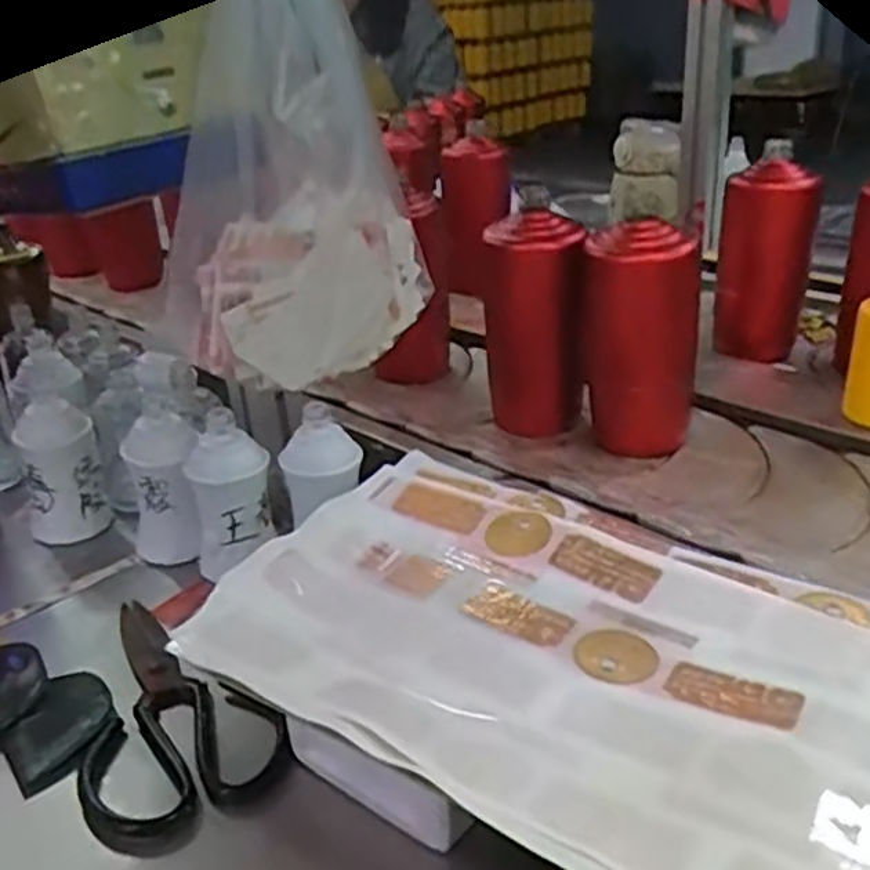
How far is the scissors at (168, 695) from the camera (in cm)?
49.2
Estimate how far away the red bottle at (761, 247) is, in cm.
82.3
